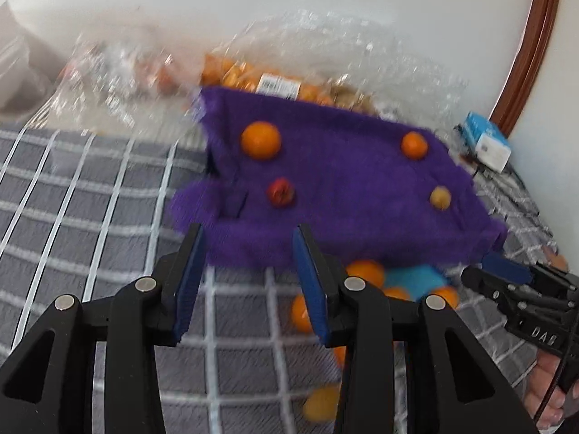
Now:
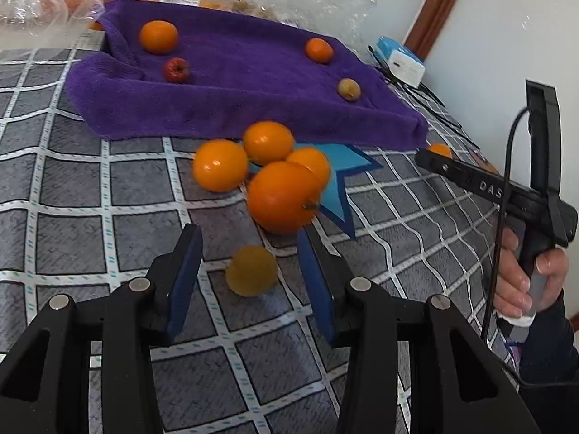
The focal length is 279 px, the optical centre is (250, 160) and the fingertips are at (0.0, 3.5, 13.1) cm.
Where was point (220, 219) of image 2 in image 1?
[308, 355]
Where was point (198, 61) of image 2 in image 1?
[298, 171]
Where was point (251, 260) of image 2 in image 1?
[329, 393]
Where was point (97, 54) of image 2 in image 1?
[201, 182]
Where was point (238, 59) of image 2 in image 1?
[337, 166]
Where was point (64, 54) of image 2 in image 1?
[162, 154]
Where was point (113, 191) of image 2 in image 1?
[217, 323]
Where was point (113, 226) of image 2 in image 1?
[216, 357]
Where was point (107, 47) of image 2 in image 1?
[211, 162]
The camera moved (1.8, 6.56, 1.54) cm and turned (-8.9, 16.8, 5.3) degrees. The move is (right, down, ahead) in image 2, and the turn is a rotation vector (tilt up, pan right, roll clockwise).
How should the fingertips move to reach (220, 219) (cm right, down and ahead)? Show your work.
Match in image 1: (308, 355)
Lens distortion: too large to triangulate
Estimated depth ~ 15.2 cm
Right of the camera = (x - centre x) * depth / focal length = (220 - 250) * 15.2 / 279 = -1.6 cm
Down from the camera = (y - centre y) * depth / focal length = (219 - 160) * 15.2 / 279 = 3.2 cm
Offset = (right, down, depth) - fingertips = (-1.6, 3.2, 15.2) - (0.0, 3.5, 13.1) = (-1.6, -0.3, 2.1) cm
Between the fingers? no
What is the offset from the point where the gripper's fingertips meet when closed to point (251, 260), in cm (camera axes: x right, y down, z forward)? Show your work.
Match in image 1: (329, 393)
Lens distortion: too large to triangulate
Estimated depth ~ 12.3 cm
Right of the camera ~ 0.1 cm
Down from the camera ~ 4.6 cm
Offset = (right, down, depth) - fingertips = (0.1, 4.6, 12.3) - (0.0, 3.5, 13.1) = (0.1, 1.1, -0.8) cm
Between the fingers? yes
